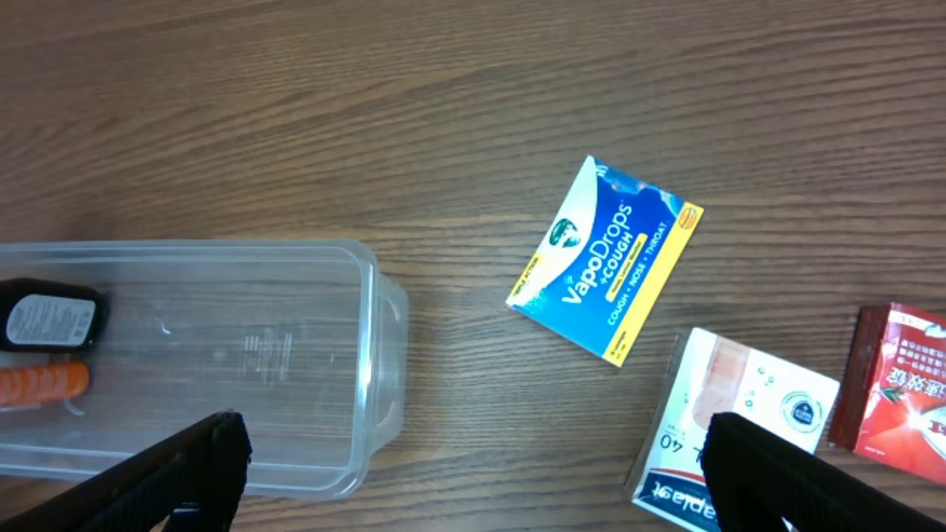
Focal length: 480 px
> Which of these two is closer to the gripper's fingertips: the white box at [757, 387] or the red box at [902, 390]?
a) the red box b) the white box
b
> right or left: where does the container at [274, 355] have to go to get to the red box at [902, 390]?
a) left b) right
b
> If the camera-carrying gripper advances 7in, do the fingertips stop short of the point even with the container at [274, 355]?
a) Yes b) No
a
